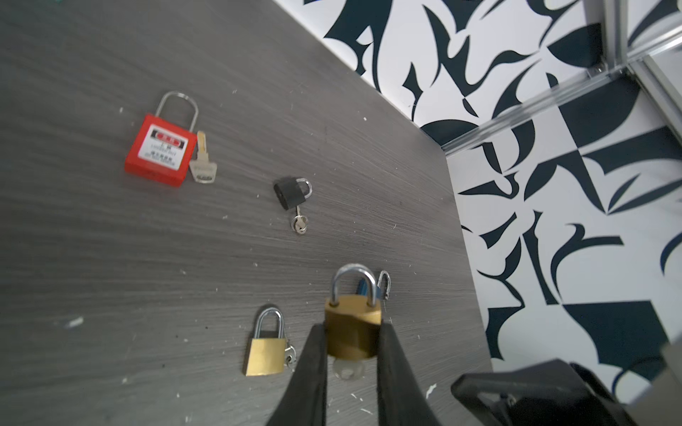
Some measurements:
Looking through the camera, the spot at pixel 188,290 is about 19.9cm away.
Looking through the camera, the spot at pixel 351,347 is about 8.6cm away.
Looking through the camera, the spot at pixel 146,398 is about 16.5cm away.
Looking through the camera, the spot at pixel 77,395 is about 14.6cm away.
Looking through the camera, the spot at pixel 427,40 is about 51.7cm away.
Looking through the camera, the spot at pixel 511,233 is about 64.9cm away.
